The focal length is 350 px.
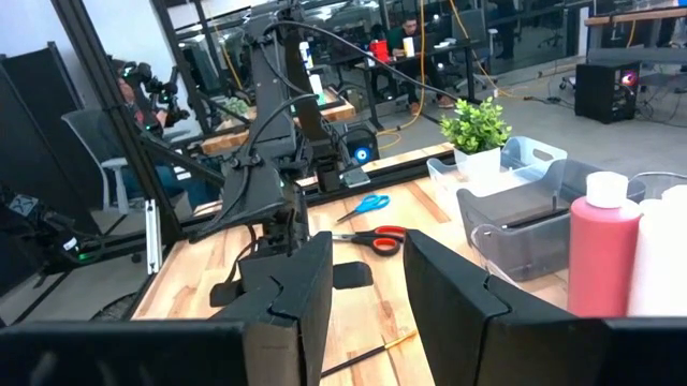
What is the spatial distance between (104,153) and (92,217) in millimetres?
1324

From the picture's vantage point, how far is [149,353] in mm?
34

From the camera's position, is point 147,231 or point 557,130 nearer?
point 147,231

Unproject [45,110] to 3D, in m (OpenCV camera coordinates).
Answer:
(-2.789, -0.770, 3.253)

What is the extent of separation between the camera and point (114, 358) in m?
0.03

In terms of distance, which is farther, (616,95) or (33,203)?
(616,95)

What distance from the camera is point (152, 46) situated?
337.7 centimetres

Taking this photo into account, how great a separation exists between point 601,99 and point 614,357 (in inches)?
151.09

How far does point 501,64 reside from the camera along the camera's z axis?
4633mm

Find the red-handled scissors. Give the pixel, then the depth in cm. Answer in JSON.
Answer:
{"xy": [374, 236], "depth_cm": 59.3}

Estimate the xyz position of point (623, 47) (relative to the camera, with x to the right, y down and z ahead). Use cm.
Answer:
(257.9, -133.2, 317.4)

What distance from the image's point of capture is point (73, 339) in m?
0.03

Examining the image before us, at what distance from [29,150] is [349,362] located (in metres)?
3.74

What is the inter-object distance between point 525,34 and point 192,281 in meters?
5.22

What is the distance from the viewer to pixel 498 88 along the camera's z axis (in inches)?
182.81

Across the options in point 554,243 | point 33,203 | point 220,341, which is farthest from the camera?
point 33,203

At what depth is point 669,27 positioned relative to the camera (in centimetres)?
280.6

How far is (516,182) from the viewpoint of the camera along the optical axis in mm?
546
